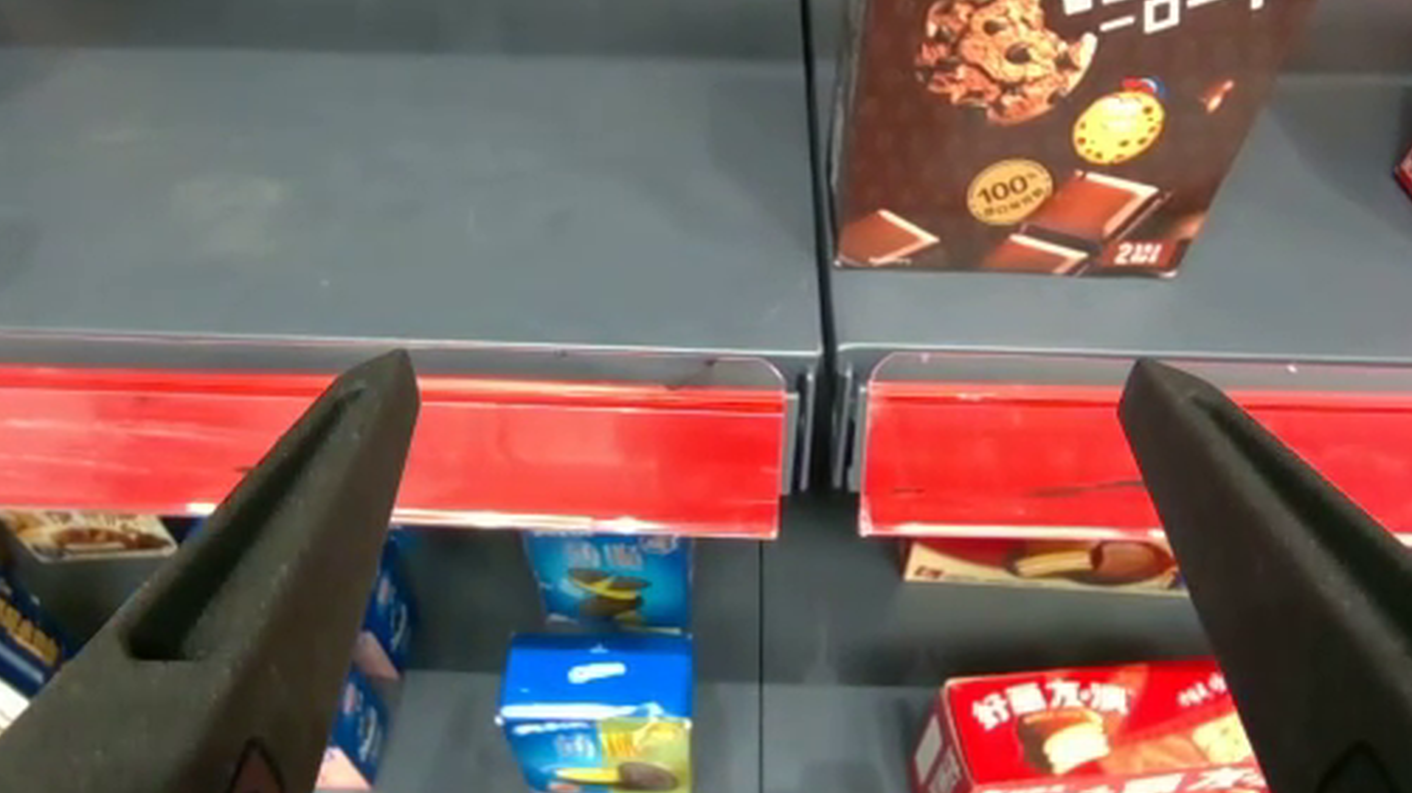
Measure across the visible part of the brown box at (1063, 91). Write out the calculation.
Physical size ≈ 8.9 cm
Opposite edges: (842, 91), (1267, 91)
Size in the image = 1267 − 842 = 425 px
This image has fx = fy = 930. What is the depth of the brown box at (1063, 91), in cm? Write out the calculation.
Distance from the camera = focal length × physical size / size in the image = 930 × 8.9 / 425 = 19.5 cm
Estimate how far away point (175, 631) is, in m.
0.08
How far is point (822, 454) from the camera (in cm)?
23.5
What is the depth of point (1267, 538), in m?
0.09
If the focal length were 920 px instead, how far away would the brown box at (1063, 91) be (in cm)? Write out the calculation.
Distance from the camera = focal length × physical size / size in the image = 920 × 8.9 / 425 = 19.3 cm
